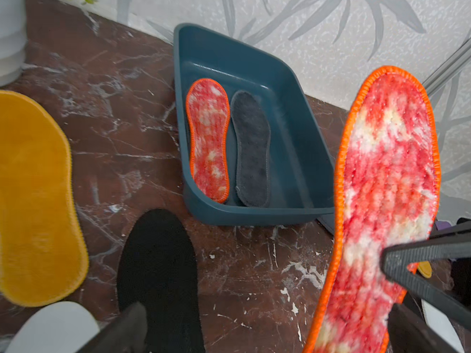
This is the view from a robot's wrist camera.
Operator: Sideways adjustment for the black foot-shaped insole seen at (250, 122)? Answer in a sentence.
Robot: To be in line with the black foot-shaped insole seen at (250, 122), the fingertips should slide 3.5 centimetres left.
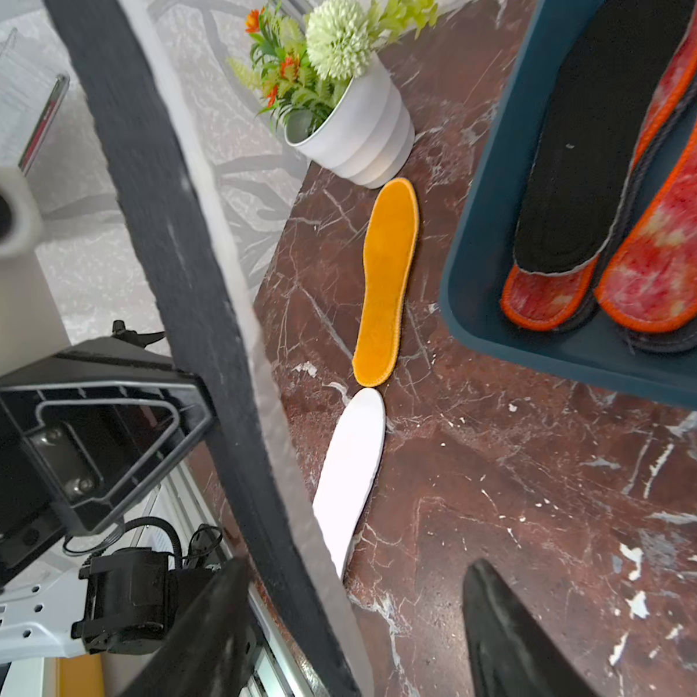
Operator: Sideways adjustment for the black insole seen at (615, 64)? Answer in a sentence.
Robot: To be in line with the black insole seen at (615, 64), the fingertips should slide 18.7 centimetres right.
